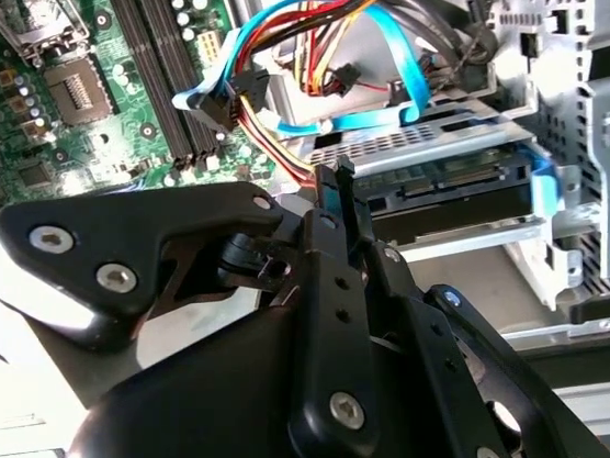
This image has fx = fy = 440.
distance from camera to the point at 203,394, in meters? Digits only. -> 0.064
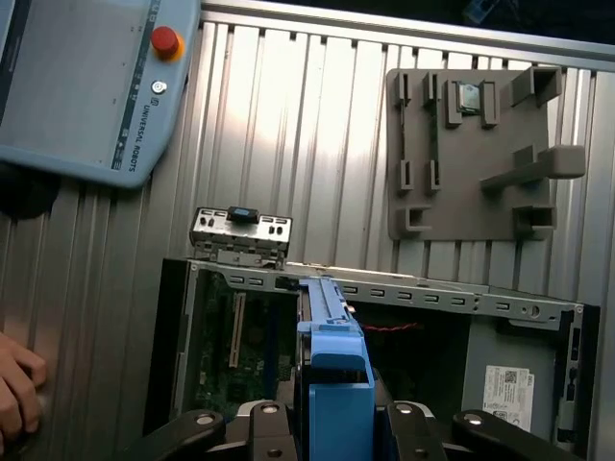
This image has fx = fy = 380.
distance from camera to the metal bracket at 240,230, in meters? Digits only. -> 0.344
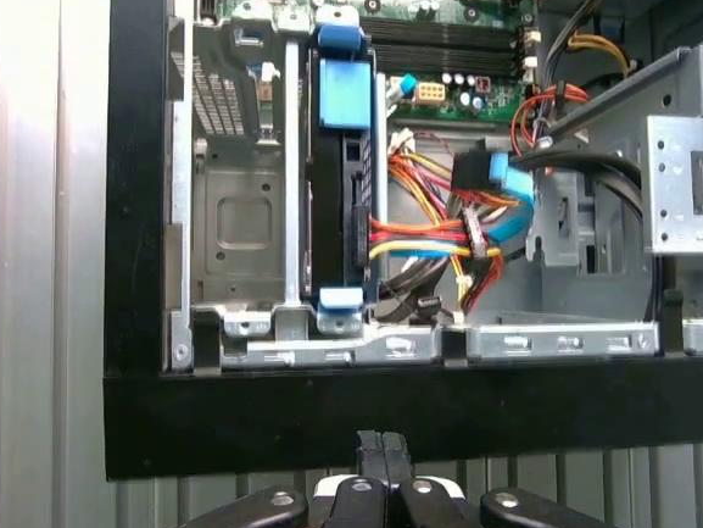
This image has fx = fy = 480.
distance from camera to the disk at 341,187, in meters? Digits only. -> 0.195
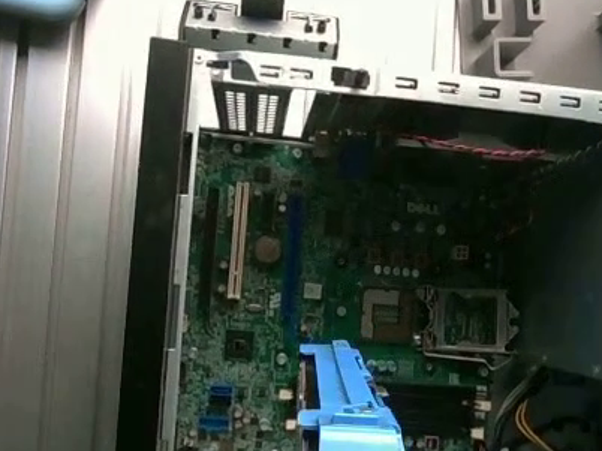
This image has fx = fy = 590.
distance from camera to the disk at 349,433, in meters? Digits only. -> 0.128
